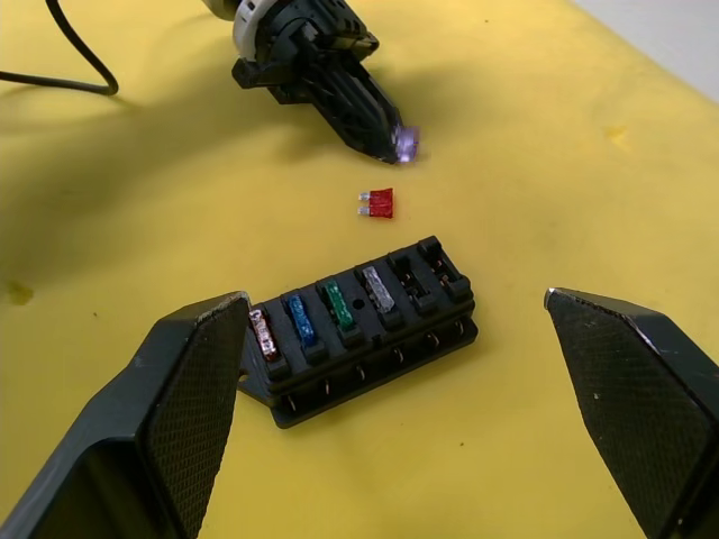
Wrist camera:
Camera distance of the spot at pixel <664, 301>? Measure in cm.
20.1 cm.
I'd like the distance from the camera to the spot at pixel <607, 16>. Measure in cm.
35.1 cm.
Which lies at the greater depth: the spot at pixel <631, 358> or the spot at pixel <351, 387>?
The spot at pixel <351, 387>.
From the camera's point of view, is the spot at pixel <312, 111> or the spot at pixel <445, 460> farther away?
The spot at pixel <312, 111>.
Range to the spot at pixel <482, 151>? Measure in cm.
25.6 cm.
